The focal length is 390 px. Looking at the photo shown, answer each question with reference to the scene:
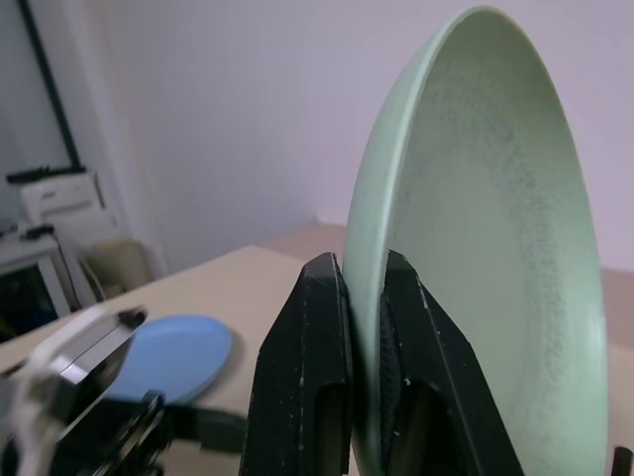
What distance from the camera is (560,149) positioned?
17.5 cm

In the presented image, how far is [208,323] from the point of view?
1.659 ft

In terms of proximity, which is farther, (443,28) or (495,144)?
(495,144)

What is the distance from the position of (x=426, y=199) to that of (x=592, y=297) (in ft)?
0.404

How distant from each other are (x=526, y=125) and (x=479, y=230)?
5.0 cm

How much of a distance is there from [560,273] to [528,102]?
0.088 meters

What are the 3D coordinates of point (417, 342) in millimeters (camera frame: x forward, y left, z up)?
(62, -17, -17)

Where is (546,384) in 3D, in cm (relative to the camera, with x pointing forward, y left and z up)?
(18.0, -10.9, -6.8)

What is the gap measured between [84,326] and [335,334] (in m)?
0.154

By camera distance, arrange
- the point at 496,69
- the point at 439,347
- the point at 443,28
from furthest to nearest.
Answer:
the point at 496,69, the point at 443,28, the point at 439,347

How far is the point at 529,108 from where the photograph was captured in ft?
0.521

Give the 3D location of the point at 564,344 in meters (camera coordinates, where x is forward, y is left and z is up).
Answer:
(0.186, -0.121, -0.051)

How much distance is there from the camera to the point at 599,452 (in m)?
0.162

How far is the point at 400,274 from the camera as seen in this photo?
0.239ft

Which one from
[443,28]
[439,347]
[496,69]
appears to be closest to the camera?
[439,347]

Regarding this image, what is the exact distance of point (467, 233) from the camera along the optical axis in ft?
0.500

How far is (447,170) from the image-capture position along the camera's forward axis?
139mm

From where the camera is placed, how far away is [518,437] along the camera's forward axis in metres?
0.164

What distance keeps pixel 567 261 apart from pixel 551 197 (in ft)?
0.111

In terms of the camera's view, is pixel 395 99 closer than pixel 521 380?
Yes

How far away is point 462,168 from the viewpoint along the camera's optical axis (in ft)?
0.478

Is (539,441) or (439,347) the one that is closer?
(439,347)
